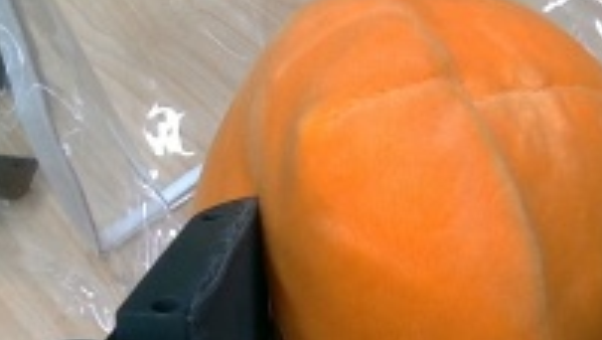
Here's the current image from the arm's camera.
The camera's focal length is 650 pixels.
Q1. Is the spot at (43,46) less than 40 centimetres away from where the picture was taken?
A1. yes

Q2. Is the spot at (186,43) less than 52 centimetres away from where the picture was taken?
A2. yes

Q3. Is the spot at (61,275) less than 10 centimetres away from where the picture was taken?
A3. no

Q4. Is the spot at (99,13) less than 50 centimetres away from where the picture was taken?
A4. yes

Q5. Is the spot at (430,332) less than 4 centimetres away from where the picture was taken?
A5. no

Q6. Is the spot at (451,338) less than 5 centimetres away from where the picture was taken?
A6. no

